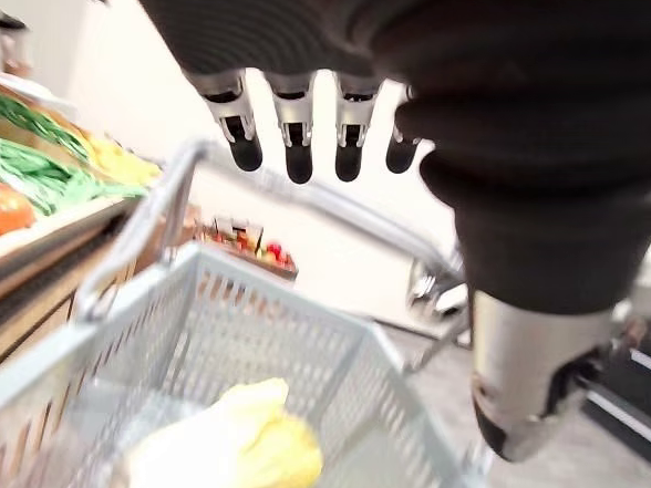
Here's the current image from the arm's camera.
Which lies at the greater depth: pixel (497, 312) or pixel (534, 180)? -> pixel (497, 312)
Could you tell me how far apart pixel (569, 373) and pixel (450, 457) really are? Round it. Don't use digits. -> seven inches
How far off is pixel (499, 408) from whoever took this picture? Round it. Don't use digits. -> five inches
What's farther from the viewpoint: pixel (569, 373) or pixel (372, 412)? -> pixel (372, 412)
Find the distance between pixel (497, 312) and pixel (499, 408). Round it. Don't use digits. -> two inches
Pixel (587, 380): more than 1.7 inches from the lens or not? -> yes
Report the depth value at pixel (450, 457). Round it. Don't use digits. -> nine inches
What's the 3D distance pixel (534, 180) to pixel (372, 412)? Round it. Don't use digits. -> fourteen inches
